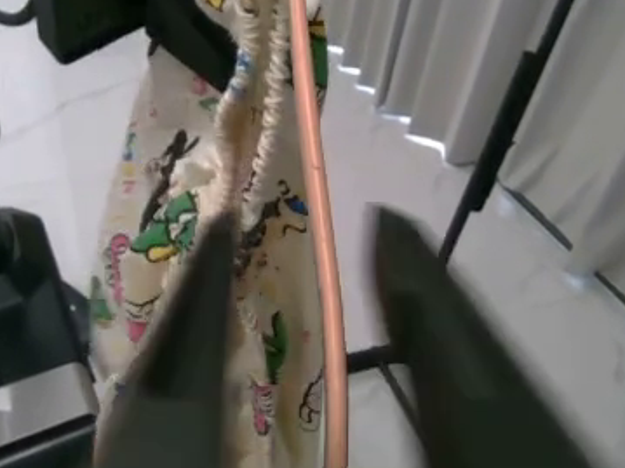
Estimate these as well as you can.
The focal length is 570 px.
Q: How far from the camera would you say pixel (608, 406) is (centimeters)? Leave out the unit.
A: 135.0
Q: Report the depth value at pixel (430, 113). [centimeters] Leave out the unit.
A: 202.1
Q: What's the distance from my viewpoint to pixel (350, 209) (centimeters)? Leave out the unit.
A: 172.8
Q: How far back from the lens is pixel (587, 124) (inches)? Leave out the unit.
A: 61.0
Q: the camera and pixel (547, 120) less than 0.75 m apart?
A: nope
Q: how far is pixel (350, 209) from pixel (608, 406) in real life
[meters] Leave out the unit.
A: 0.826
